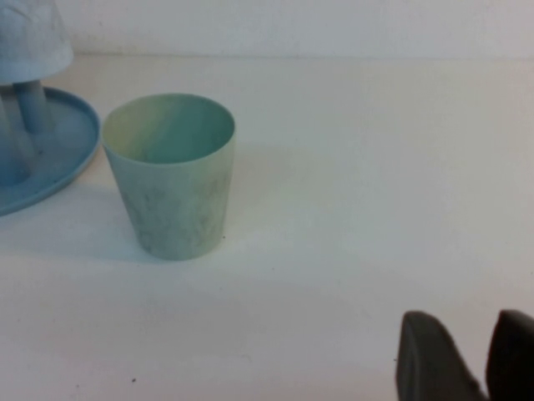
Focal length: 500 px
| width of the green cup in scene (mm) | 68 |
| approx. length of the green cup (mm) | 106 |
| the green cup range from camera (mm) | 336 |
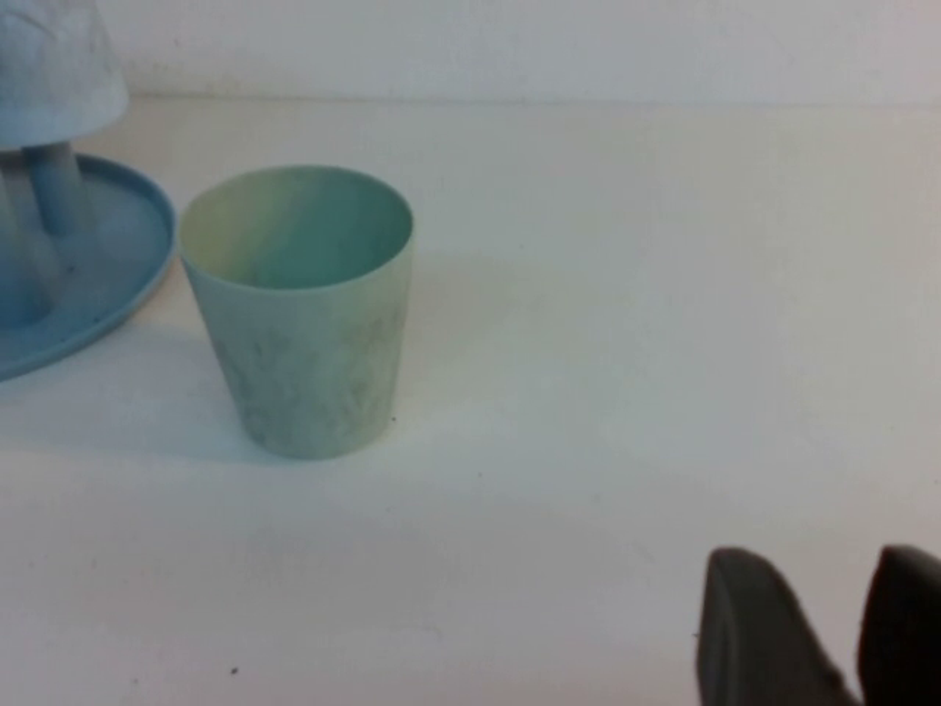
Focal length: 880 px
| the green cup range from camera (mm) | 336 |
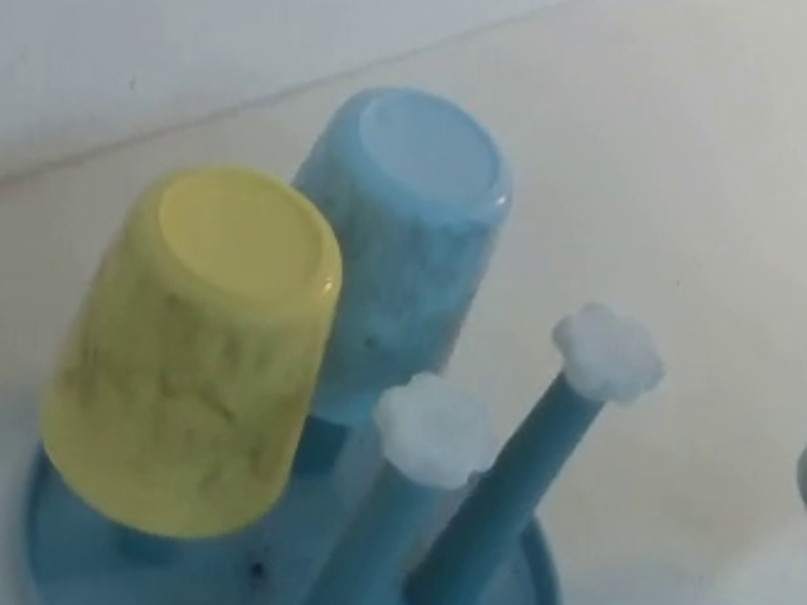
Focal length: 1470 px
| the yellow cup range from camera (mm) | 384 |
